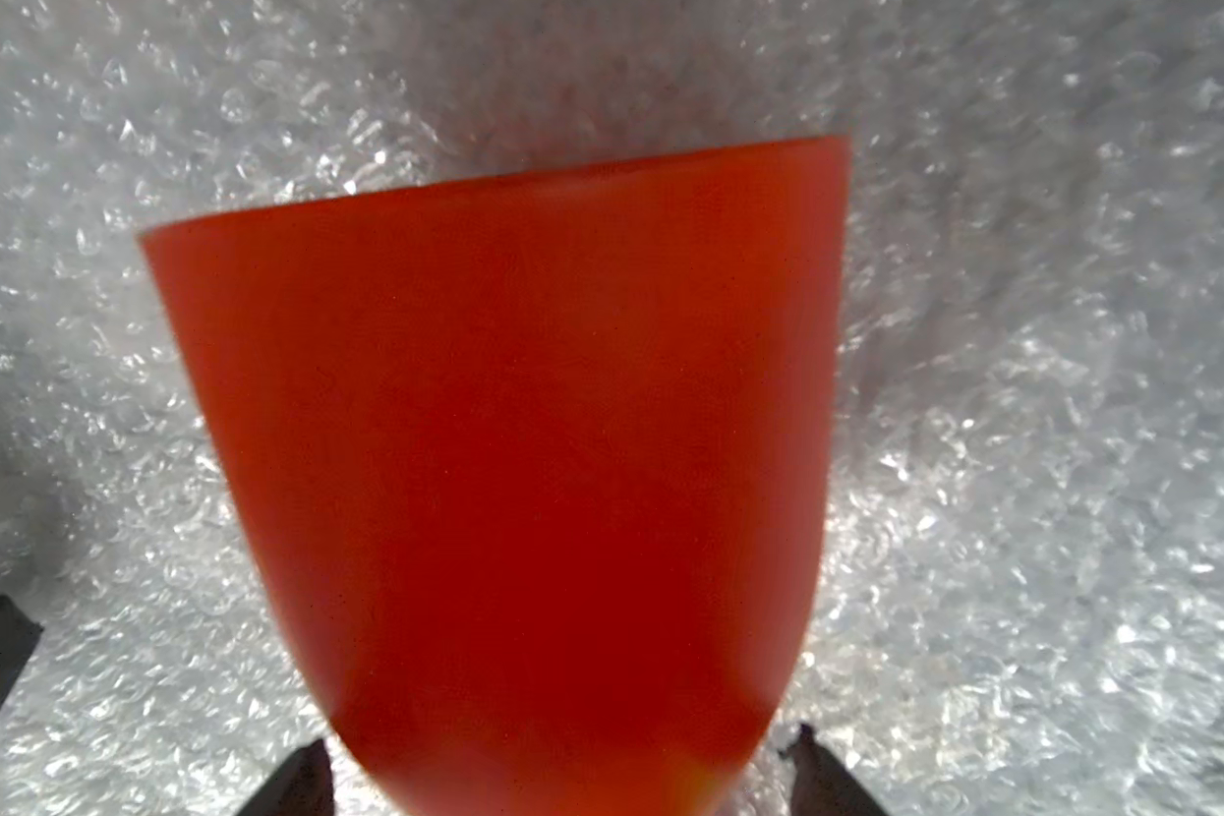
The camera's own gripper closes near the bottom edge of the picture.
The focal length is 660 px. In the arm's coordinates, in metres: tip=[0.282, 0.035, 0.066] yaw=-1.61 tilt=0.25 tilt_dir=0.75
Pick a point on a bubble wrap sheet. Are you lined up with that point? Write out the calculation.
Bubble wrap sheet: pixel (1170, 669)
Where the gripper would land: (626, 580)
Gap right in the image ≈ 0.110 m
Gap up in the image ≈ -0.007 m
Image right, in the arm's axes = (cos(yaw), sin(yaw)) = (cos(-1.61), sin(-1.61)) = (-0.039, -0.999)
Image up, in the arm's axes = (-sin(yaw), cos(yaw)) = (0.999, -0.039)
Move = gap right × image right + gap up × image up = 0.110 × (-0.039, -0.999) + (-0.007) × (0.999, -0.039) = (-0.011, -0.110) m
Target = tip + move = (0.282, 0.035) + (-0.011, -0.110) = (0.271, -0.075) m
Distance to move = √((-0.011)² + (-0.110)²) = 0.111 m
Lined up (within 0.02 m)? 0.111 ≥ 0.02, so no
